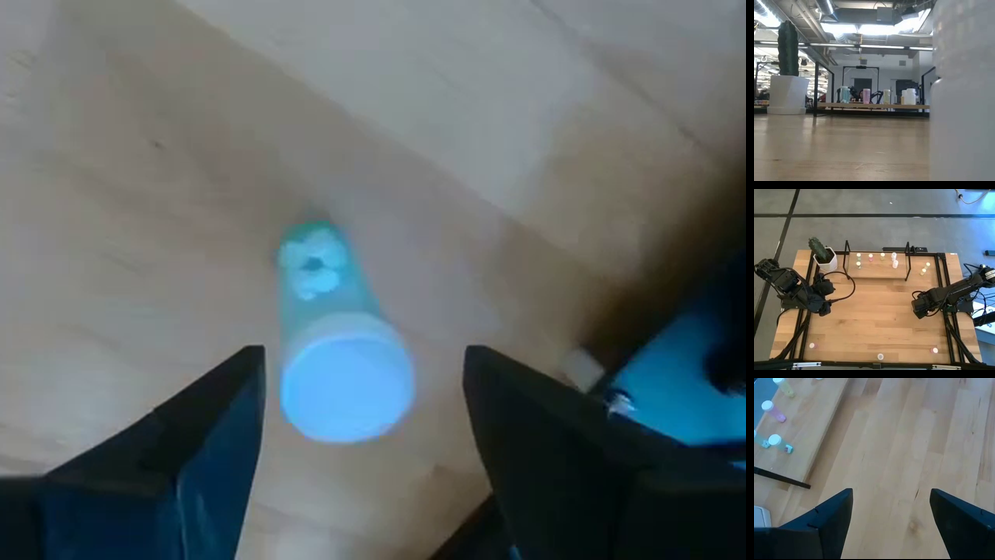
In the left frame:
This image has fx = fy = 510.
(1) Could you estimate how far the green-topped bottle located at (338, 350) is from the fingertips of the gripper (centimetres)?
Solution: approx. 1.9 centimetres
